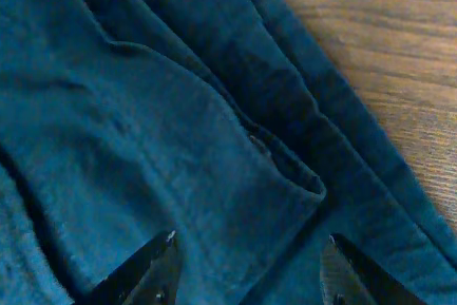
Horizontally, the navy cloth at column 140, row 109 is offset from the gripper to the left.
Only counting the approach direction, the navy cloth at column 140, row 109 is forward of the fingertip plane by 2.0 inches.
